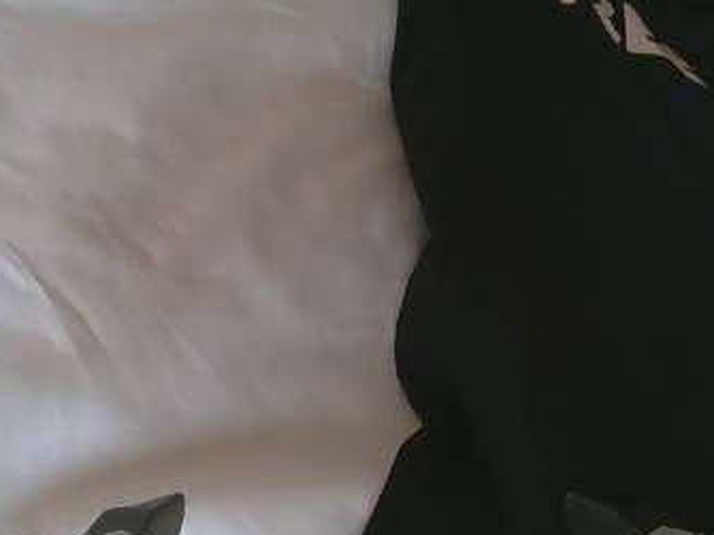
pixel (180, 231) range from camera: 27.8 centimeters
depth to pixel (295, 214): 31.1 centimeters
camera range to pixel (557, 96): 46.6 centimeters
shallower of pixel (180, 433) and pixel (695, 271): pixel (180, 433)
closest between pixel (258, 388) and pixel (293, 1): pixel (258, 388)
